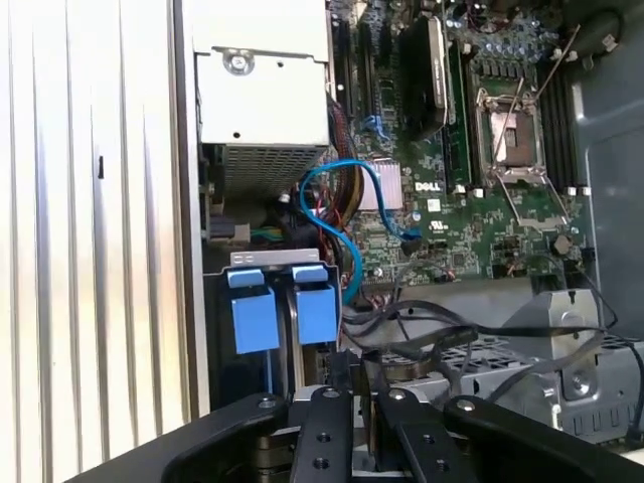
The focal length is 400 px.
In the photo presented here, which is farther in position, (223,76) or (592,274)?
(592,274)

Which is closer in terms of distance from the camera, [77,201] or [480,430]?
[480,430]

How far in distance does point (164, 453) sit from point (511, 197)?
40.2 cm

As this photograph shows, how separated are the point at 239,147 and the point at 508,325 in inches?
11.02

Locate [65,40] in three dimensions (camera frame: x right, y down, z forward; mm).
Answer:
(-208, -168, 320)

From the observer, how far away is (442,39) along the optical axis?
12.23 inches

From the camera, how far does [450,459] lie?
0.08 meters

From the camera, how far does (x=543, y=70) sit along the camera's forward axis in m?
0.42

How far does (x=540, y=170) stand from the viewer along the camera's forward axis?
0.41 metres

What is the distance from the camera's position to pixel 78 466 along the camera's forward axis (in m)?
0.30

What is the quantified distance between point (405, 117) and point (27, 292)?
1.116 ft

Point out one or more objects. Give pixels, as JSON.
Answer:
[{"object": "light blue cable", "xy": [330, 228]}]

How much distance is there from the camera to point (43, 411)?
0.975ft

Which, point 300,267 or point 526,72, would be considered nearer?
point 300,267

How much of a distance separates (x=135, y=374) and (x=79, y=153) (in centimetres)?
18.5

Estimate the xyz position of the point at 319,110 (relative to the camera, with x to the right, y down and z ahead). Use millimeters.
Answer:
(-1, -68, 198)

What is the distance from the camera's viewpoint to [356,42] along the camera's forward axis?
1.188ft

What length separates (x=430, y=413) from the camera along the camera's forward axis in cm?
10.1
